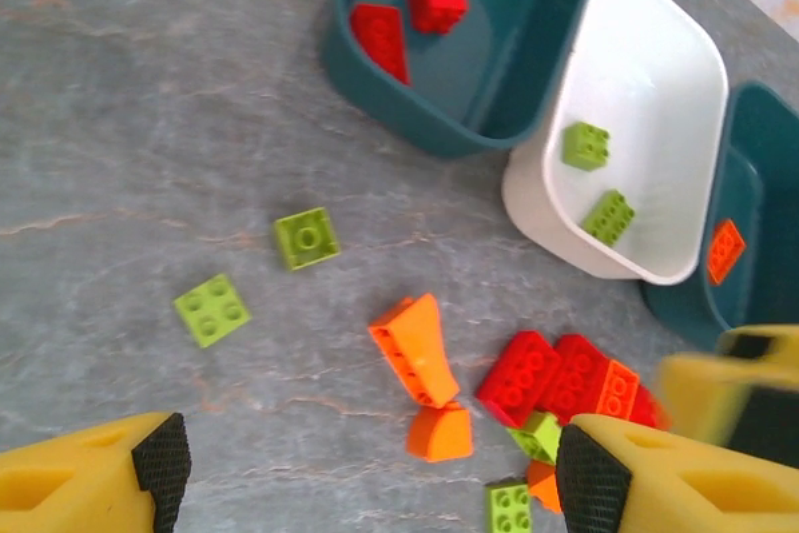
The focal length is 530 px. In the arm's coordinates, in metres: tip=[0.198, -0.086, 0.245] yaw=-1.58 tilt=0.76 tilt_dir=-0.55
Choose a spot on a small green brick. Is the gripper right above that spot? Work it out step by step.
Small green brick: pixel (214, 311)
Where the gripper would land: (198, 373)
Gap right in the picture: about 0.005 m
Gap up in the picture: about 0.034 m
Picture right, in the arm's axes = (cos(yaw), sin(yaw)) = (cos(-1.58), sin(-1.58)) = (-0.009, -1.000)
Picture up, in the arm's axes = (-sin(yaw), cos(yaw)) = (1.000, -0.009)
Move = gap right * picture right + gap up * picture up = 0.005 * (-0.009, -1.000) + 0.034 * (1.000, -0.009) = (0.034, -0.005) m
Target = tip + move = (0.198, -0.086) + (0.034, -0.005) = (0.232, -0.091) m
Distance to move = sqrt(0.034^2 + (-0.005)^2) = 0.034 m
Lined up (within 0.02 m)? 0.034 >= 0.02, so no
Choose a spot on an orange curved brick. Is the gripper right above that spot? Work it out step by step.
Orange curved brick: pixel (440, 432)
Where the gripper would land: (198, 373)
Gap right in the picture: about 0.143 m
Gap up in the picture: about -0.039 m
Picture right, in the arm's axes = (cos(yaw), sin(yaw)) = (cos(-1.58), sin(-1.58)) = (-0.009, -1.000)
Picture up, in the arm's axes = (-sin(yaw), cos(yaw)) = (1.000, -0.009)
Move = gap right * picture right + gap up * picture up = 0.143 * (-0.009, -1.000) + (-0.039) * (1.000, -0.009) = (-0.040, -0.143) m
Target = tip + move = (0.198, -0.086) + (-0.040, -0.143) = (0.158, -0.229) m
Distance to move = sqrt((-0.040)^2 + (-0.143)^2) = 0.148 m
Lined up (within 0.02 m)? 0.148 >= 0.02, so no
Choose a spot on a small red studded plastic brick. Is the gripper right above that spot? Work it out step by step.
Small red studded plastic brick: pixel (513, 385)
Where the gripper would land: (198, 373)
Gap right in the picture: about 0.212 m
Gap up in the picture: about -0.014 m
Picture right, in the arm's axes = (cos(yaw), sin(yaw)) = (cos(-1.58), sin(-1.58)) = (-0.009, -1.000)
Picture up, in the arm's axes = (-sin(yaw), cos(yaw)) = (1.000, -0.009)
Move = gap right * picture right + gap up * picture up = 0.212 * (-0.009, -1.000) + (-0.014) * (1.000, -0.009) = (-0.016, -0.212) m
Target = tip + move = (0.198, -0.086) + (-0.016, -0.212) = (0.182, -0.298) m
Distance to move = sqrt((-0.016)^2 + (-0.212)^2) = 0.213 m
Lined up (within 0.02 m)? 0.213 >= 0.02, so no
